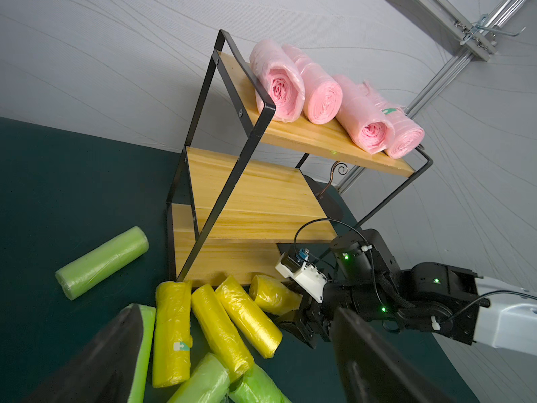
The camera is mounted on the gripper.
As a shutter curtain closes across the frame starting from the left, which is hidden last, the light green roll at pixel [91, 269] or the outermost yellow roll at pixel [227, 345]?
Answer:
the outermost yellow roll
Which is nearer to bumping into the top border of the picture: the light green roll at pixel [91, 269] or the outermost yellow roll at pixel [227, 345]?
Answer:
the light green roll
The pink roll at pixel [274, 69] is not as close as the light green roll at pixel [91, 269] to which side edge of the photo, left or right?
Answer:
left
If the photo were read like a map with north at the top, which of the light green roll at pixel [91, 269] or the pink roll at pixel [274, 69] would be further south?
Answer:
the light green roll
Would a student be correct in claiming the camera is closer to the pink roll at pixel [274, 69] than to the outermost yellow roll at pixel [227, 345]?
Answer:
yes
